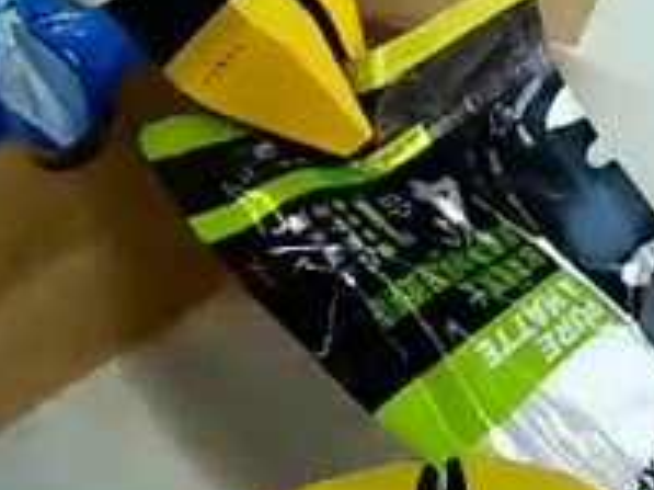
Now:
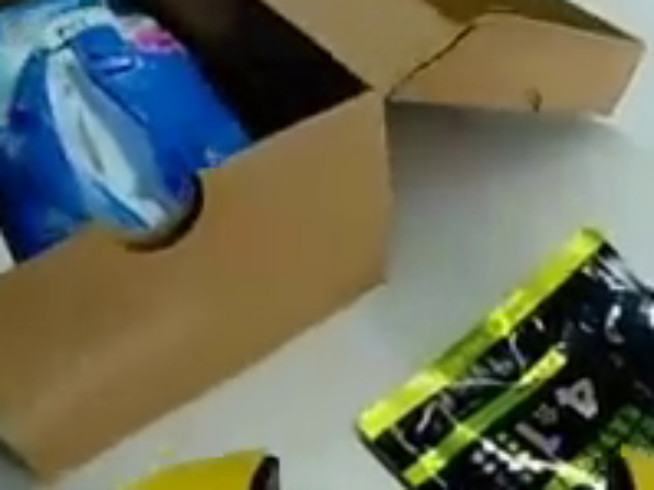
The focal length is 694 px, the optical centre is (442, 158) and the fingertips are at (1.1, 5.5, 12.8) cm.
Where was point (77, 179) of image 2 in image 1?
[9, 122]
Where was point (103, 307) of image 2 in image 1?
[26, 235]
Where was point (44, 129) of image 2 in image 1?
out of view
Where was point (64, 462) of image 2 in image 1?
[5, 411]
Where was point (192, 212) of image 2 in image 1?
[99, 128]
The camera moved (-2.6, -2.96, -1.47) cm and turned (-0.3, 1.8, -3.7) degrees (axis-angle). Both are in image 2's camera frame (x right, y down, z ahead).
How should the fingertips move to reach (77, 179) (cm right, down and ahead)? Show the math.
Same point in image 1: (9, 122)
Lens distortion: too large to triangulate
Depth by eye ≈ 20.3 cm
Right of the camera ≈ -11.8 cm
Down from the camera ≈ 0.7 cm
From the fingertips = (right, down, depth) - fingertips = (-11.8, 0.7, 20.3) - (1.1, 5.5, 12.8) = (-12.9, -4.8, 7.5) cm
If I closed now, would that point be between the fingertips? no
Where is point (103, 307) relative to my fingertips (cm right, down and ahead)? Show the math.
Same point in image 1: (26, 235)
Lens distortion: too large to triangulate
Depth by eye ≈ 17.4 cm
Right of the camera ≈ -9.5 cm
Down from the camera ≈ 4.2 cm
From the fingertips = (right, down, depth) - fingertips = (-9.5, 4.2, 17.4) - (1.1, 5.5, 12.8) = (-10.6, -1.3, 4.6) cm
If I closed now, would that point be between the fingertips? no
